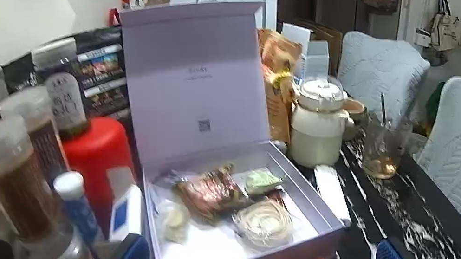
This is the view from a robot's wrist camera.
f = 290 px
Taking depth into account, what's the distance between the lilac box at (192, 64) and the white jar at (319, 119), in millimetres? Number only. 223
